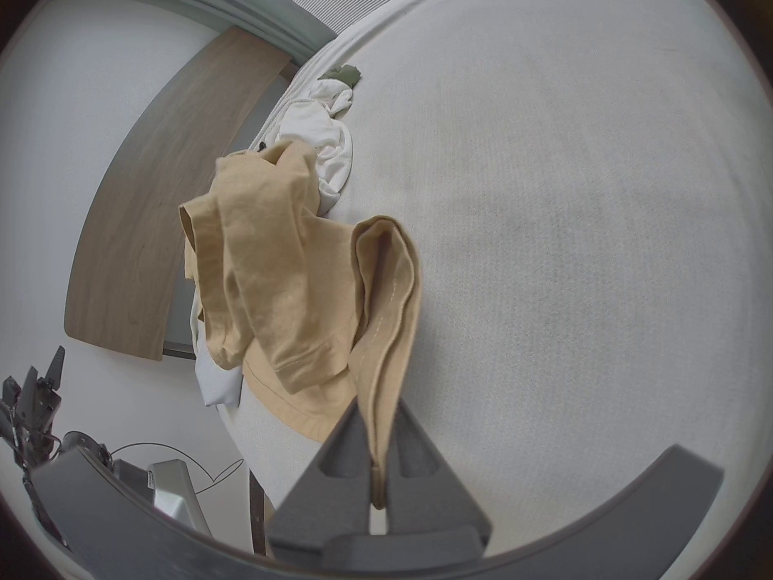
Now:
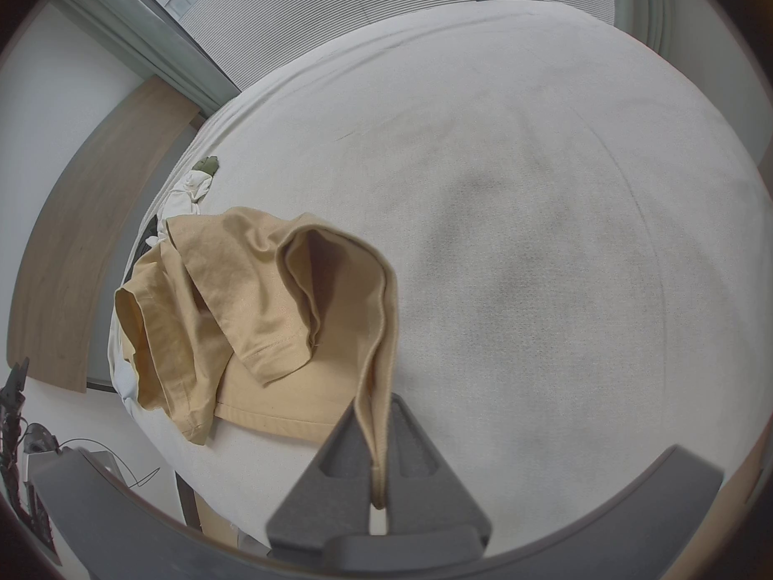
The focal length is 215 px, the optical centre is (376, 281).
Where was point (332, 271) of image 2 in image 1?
moved
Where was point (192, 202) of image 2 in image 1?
[329, 114]
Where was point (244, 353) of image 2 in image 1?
moved
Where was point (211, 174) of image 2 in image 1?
[351, 85]
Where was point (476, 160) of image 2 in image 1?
out of view
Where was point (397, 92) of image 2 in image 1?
out of view
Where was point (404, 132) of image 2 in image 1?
out of view
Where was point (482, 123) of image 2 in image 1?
out of view
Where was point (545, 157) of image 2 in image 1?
out of view
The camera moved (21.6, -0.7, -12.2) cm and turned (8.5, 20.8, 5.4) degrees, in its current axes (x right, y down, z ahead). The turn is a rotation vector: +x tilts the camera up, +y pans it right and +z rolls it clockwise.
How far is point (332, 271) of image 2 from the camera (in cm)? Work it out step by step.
In image 1: it moved, so can't triangulate
Estimated depth ≈ 11.4 cm
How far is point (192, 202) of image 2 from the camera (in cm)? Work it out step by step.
In image 1: (329, 114)
Lens distortion: too large to triangulate
Estimated depth ≈ 35.1 cm
